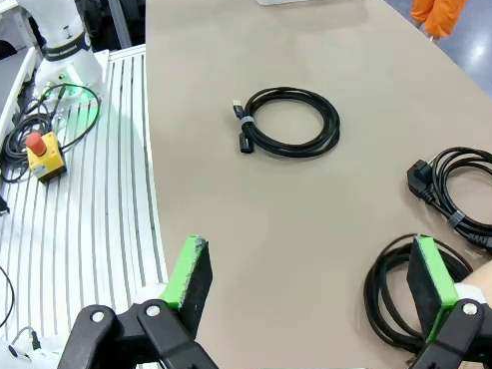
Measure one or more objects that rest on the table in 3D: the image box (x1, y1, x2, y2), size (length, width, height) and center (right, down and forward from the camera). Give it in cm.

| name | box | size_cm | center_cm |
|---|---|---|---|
| coiled black cable | [234, 87, 340, 159] | [15.7, 14.3, 2.4] | [6.0, -9.6, 53.6] |

